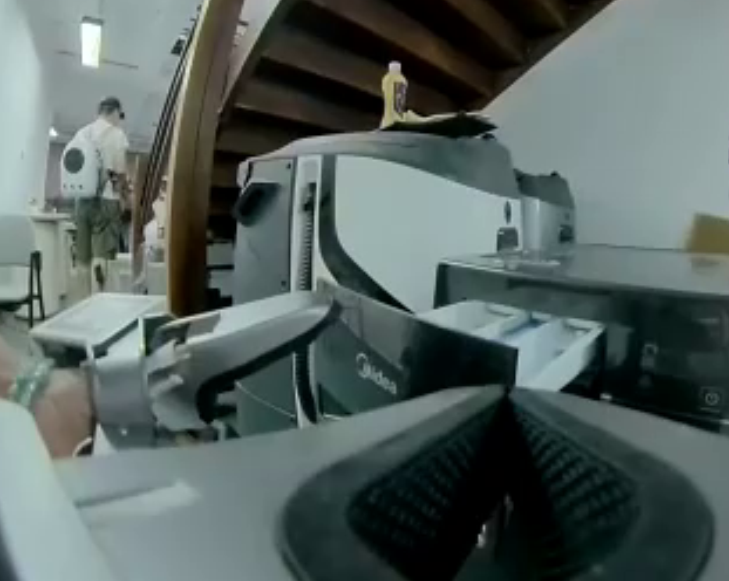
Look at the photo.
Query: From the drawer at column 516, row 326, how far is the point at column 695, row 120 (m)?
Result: Approximately 1.582 m
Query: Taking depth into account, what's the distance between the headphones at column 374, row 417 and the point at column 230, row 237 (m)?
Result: Not in the image
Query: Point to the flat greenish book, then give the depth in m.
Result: Not in view
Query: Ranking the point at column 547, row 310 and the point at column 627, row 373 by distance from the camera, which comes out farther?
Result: The point at column 547, row 310
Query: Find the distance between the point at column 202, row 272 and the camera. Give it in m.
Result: Approximately 1.551 m
